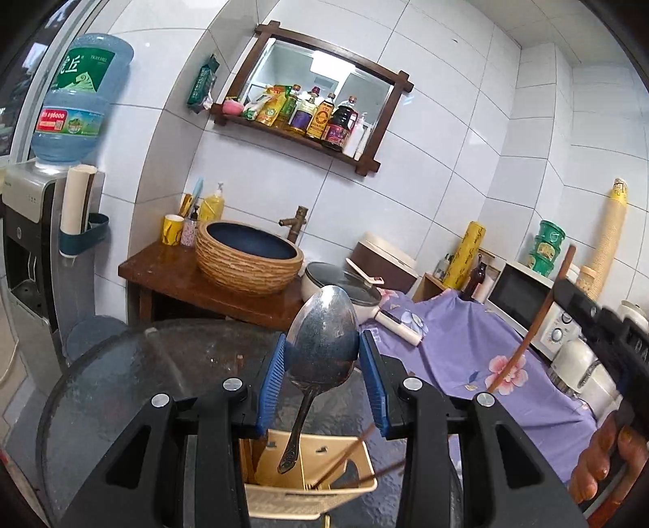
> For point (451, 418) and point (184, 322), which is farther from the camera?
point (184, 322)
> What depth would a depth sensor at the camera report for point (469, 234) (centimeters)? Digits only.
107.0
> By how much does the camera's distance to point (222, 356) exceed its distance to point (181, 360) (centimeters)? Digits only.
6.7
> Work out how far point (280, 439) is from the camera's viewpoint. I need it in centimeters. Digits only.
22.1
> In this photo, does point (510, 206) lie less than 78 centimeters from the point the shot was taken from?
no
